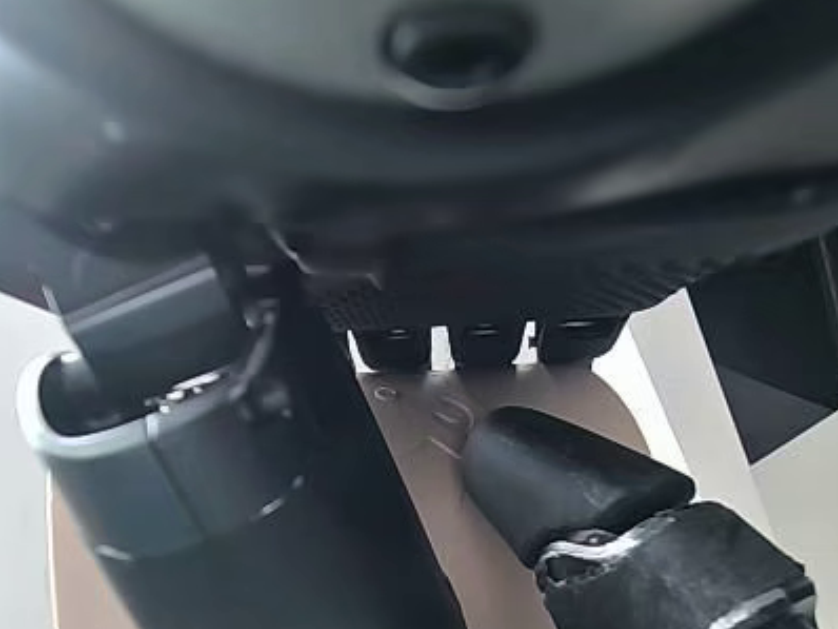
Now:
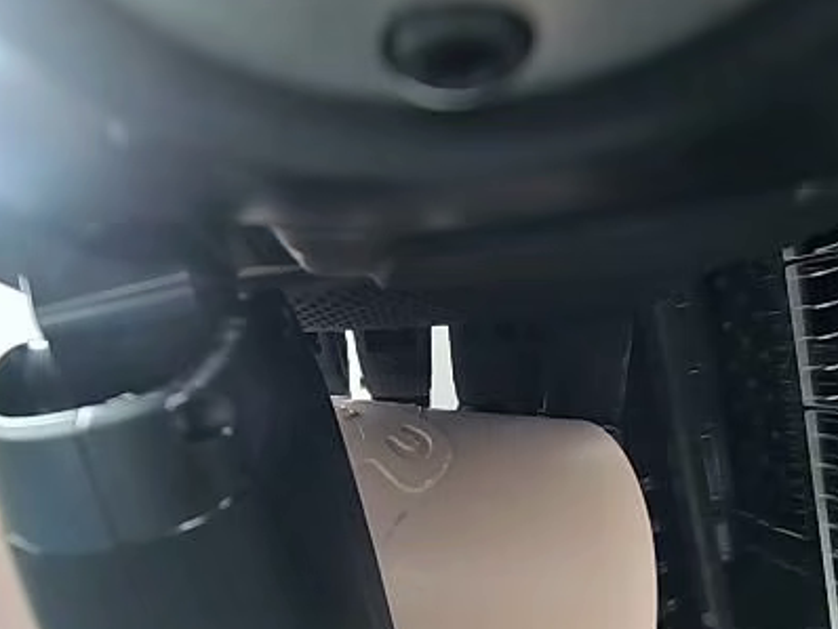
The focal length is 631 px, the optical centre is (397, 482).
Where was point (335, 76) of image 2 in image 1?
on the gripper
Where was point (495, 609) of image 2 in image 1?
out of view
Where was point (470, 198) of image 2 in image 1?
on the gripper
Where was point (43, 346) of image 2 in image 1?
on the gripper
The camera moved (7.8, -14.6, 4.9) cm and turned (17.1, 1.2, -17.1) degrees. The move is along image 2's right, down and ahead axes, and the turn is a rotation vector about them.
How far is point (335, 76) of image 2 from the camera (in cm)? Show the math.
In image 1: it moves with the camera, so can't triangulate
Depth: about 4.2 cm
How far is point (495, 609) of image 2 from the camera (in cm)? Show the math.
In image 1: out of view, so can't triangulate
Depth: about 9.7 cm
